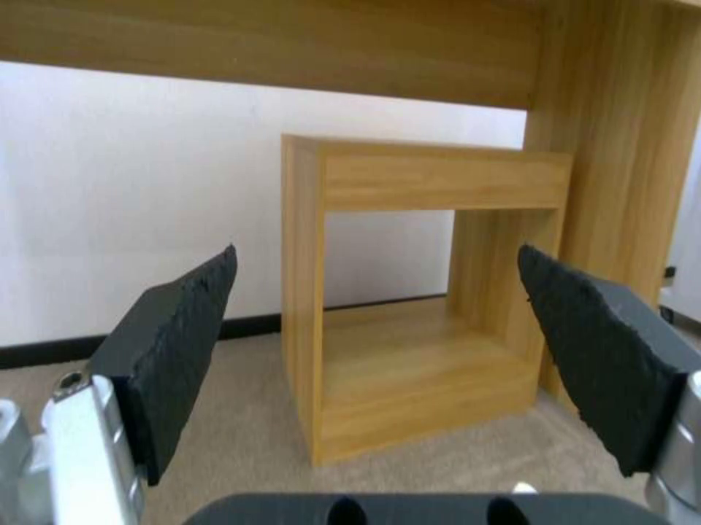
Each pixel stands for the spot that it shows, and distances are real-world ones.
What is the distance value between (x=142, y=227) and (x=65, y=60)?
0.393 metres

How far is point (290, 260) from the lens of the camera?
83.0 centimetres

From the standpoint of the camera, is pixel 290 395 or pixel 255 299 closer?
pixel 290 395

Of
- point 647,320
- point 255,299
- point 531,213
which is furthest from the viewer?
point 255,299

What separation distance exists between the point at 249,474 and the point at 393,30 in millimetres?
758

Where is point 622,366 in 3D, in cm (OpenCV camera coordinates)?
(6.4, 1.9, 8.2)

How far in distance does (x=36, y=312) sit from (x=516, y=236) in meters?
1.238

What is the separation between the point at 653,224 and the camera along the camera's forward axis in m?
0.672

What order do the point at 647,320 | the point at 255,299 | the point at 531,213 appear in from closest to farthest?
the point at 647,320 → the point at 531,213 → the point at 255,299

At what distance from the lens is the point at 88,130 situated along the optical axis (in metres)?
0.871

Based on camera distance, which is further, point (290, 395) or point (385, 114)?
point (385, 114)

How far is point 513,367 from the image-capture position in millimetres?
849

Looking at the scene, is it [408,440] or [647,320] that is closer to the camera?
[647,320]

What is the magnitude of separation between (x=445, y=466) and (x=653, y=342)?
712 millimetres

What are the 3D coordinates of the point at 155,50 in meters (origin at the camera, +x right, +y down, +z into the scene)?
(-0.363, -0.294, 0.654)

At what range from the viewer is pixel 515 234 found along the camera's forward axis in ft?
2.900

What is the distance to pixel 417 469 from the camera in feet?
2.298

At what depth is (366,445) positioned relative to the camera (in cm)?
72.7

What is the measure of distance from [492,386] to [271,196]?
2.337ft

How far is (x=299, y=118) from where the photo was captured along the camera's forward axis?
103.1cm

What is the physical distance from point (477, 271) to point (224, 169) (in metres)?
0.756

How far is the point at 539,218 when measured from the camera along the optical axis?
81.2 cm

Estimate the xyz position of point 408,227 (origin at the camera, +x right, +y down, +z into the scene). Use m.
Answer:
(0.198, -0.084, 1.210)
